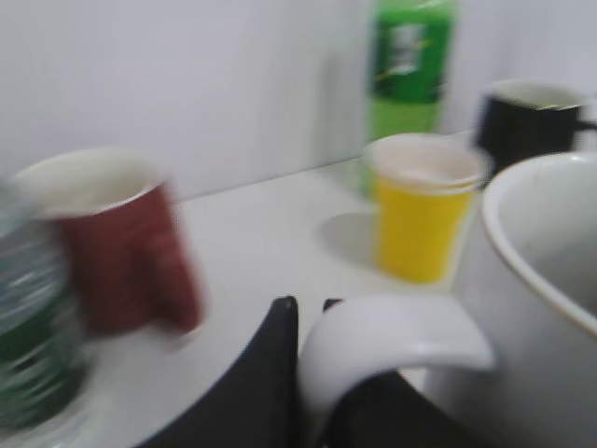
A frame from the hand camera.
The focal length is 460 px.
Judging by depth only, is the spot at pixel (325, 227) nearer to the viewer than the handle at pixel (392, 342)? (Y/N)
N.

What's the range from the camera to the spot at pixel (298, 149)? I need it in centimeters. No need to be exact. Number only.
44

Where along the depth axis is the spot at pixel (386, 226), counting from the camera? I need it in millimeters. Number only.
302

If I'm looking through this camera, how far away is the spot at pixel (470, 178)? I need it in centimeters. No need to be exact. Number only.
27

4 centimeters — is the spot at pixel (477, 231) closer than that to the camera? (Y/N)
N.

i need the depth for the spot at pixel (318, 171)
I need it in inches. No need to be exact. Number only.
18

